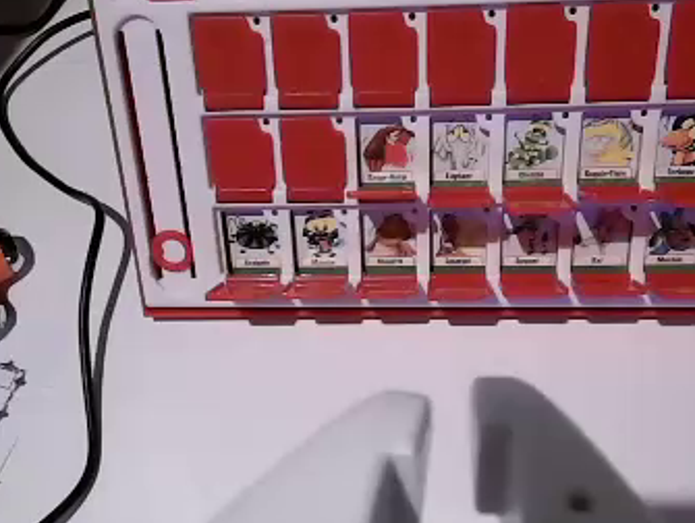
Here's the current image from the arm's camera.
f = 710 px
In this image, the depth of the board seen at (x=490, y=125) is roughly 0.301m.
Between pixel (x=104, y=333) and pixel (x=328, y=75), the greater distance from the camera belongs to pixel (x=104, y=333).
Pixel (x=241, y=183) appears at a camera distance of 0.316m.
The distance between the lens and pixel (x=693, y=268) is 0.310m.
